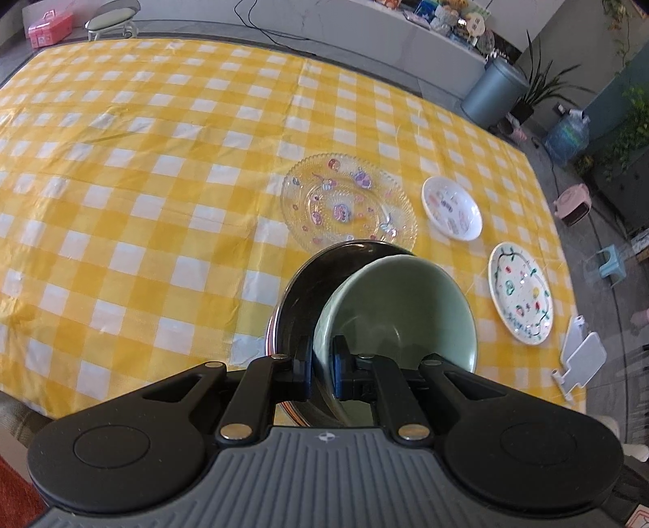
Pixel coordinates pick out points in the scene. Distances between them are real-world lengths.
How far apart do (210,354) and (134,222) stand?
0.443ft

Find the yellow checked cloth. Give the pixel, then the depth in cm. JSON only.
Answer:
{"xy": [142, 182], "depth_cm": 24.3}

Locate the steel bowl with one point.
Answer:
[308, 284]

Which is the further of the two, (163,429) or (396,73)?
(396,73)

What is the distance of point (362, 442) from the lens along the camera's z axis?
2.25 inches

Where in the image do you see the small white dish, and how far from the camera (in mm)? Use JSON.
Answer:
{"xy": [452, 207], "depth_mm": 352}

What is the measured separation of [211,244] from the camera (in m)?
0.24

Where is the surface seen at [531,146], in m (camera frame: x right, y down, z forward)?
(1.349, -0.823, 1.519)

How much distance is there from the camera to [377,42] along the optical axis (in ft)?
3.88

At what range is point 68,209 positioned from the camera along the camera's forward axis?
8.17 inches

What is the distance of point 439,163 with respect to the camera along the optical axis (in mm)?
388

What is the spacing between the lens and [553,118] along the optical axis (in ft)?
5.00

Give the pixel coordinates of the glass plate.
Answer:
[348,203]

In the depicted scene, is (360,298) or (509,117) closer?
(360,298)

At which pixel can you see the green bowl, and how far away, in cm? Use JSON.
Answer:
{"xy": [401, 308], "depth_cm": 17.0}

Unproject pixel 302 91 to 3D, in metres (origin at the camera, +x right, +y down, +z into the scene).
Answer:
(-0.031, -0.250, 0.366)

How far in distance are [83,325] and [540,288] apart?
0.52 meters

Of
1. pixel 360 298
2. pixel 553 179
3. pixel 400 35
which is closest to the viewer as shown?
pixel 360 298

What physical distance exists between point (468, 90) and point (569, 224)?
2.990ft

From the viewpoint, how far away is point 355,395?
0.10 metres

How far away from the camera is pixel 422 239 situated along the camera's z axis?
31.6 cm

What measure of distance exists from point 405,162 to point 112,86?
42.0 centimetres
